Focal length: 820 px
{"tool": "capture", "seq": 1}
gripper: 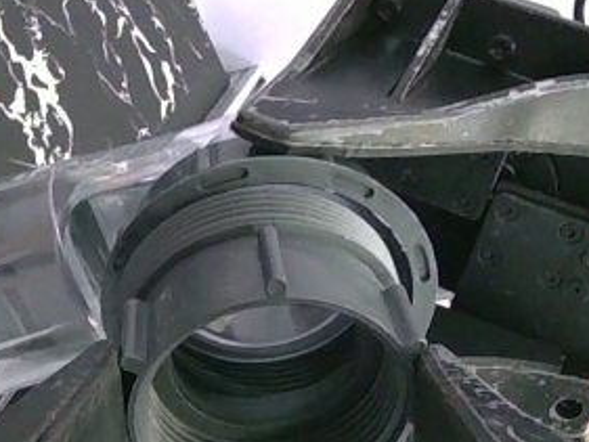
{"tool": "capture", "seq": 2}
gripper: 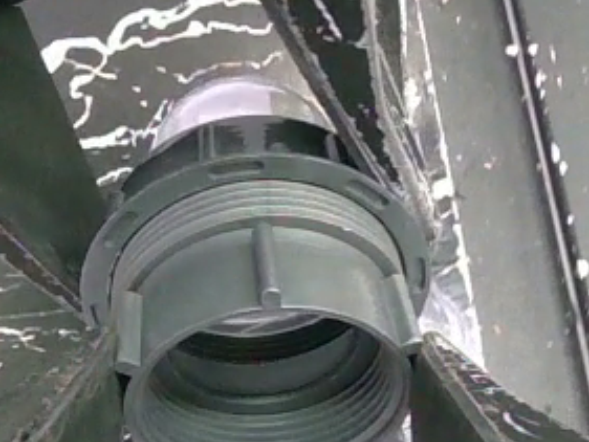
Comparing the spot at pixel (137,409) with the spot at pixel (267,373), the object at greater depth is the spot at pixel (267,373).
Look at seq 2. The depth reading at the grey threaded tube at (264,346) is 0.166 m.
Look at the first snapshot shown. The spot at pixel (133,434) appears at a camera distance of 0.140 m.
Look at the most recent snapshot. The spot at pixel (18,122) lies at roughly 0.163 m from the camera.
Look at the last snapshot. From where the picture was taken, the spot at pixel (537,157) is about 0.345 m away.
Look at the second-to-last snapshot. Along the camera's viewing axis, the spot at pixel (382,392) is 0.150 m out.
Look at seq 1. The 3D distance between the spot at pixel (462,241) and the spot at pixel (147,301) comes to 0.125 m.
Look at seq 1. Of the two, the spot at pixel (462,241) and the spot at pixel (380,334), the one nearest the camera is the spot at pixel (380,334).
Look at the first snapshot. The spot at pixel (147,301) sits 0.140 m from the camera.
